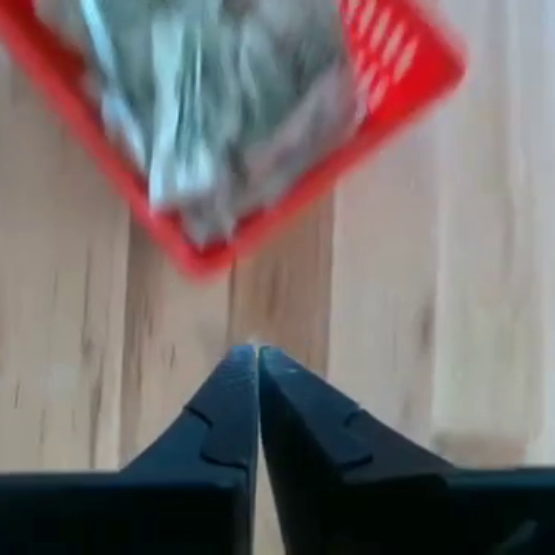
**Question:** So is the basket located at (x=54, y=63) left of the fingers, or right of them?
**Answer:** Going by the photo, left.

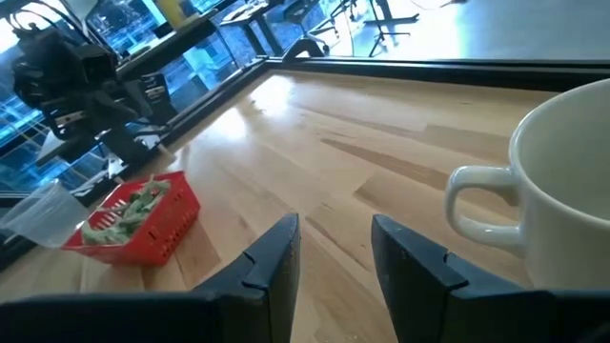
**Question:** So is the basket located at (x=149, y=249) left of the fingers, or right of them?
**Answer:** Going by the photo, left.

